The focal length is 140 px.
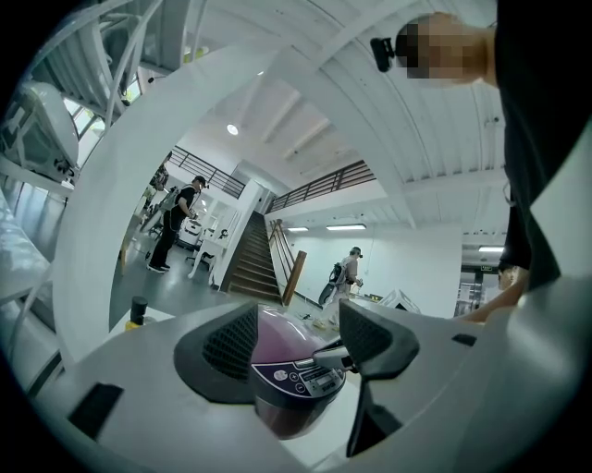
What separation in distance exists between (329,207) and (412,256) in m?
2.088

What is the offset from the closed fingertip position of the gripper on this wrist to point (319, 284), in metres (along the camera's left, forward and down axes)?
(-0.581, 3.871, 1.428)

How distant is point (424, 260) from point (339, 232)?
2.493 m

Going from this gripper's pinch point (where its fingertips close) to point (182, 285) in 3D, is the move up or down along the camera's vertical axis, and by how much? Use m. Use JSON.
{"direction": "down", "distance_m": 0.731}

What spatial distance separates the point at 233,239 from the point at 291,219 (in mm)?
2748

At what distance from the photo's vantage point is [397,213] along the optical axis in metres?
2.656

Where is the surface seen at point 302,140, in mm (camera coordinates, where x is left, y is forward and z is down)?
(-103, 5659, -4274)

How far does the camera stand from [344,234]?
13.430ft

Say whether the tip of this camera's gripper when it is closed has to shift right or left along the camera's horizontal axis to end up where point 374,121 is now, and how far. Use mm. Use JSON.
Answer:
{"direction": "right", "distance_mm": 840}

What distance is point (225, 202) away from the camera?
220.94 inches

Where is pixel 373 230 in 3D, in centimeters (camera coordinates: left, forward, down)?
(-191.8, 339.7, -10.1)

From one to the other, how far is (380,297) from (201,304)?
10.183 ft

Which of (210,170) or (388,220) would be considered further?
(210,170)

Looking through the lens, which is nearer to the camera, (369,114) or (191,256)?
(369,114)

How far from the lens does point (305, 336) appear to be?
277 mm

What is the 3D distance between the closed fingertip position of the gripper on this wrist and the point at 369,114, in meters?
1.904

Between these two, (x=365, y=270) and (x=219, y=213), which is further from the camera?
(x=219, y=213)

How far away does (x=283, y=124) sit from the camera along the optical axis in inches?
206.66

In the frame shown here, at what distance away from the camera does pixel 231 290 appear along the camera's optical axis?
2.397m

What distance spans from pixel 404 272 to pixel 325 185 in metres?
3.022

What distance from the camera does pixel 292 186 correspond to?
7.626 metres

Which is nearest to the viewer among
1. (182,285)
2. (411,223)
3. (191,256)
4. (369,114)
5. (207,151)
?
(369,114)

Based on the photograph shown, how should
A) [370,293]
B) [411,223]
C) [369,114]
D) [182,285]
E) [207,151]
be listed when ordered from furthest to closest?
[207,151] → [370,293] → [411,223] → [182,285] → [369,114]

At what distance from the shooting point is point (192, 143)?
463.5 centimetres

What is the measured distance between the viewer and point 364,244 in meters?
3.422

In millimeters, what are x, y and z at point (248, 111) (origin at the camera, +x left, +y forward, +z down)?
(2278, 4779, -5480)

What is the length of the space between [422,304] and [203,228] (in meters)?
6.925
